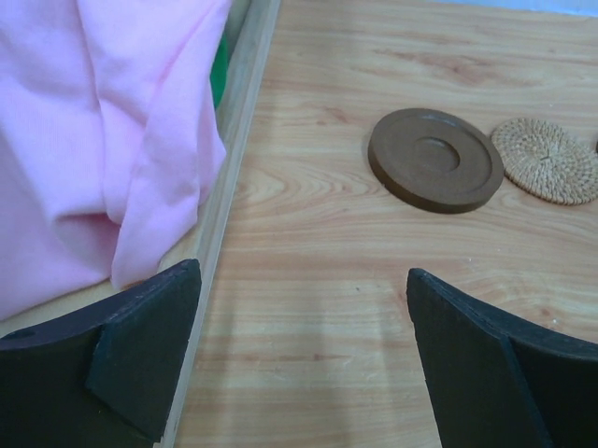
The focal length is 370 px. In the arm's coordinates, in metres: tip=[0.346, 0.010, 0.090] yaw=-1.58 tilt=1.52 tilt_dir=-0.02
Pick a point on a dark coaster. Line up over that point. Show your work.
Dark coaster: pixel (428, 156)
Going straight down, the gripper lands at: (293, 339)
Offset right in the image ≈ 0.104 m
Offset up in the image ≈ 0.153 m
Image right, in the arm's axes = (cos(yaw), sin(yaw)) = (cos(-1.58), sin(-1.58)) = (-0.009, -1.000)
Image up, in the arm's axes = (-sin(yaw), cos(yaw)) = (1.000, -0.009)
Move = offset right × image right + offset up × image up = 0.104 × (-0.009, -1.000) + 0.153 × (1.000, -0.009) = (0.152, -0.105) m
Goal = tip + move = (0.346, 0.010) + (0.152, -0.105) = (0.498, -0.095) m
Distance to move = √(0.152² + (-0.105)²) = 0.185 m
Lined up before moving (within 0.02 m)? 0.185 ≥ 0.02, so no
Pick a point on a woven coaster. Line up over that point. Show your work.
Woven coaster: pixel (547, 162)
Going straight down, the gripper lands at: (293, 339)
Offset right in the image ≈ 0.211 m
Offset up in the image ≈ 0.159 m
Image right, in the arm's axes = (cos(yaw), sin(yaw)) = (cos(-1.58), sin(-1.58)) = (-0.009, -1.000)
Image up, in the arm's axes = (-sin(yaw), cos(yaw)) = (1.000, -0.009)
Move = offset right × image right + offset up × image up = 0.211 × (-0.009, -1.000) + 0.159 × (1.000, -0.009) = (0.157, -0.212) m
Goal = tip + move = (0.346, 0.010) + (0.157, -0.212) = (0.503, -0.202) m
Distance to move = √(0.157² + (-0.212)²) = 0.264 m
Lined up before moving (within 0.02 m)? 0.264 ≥ 0.02, so no
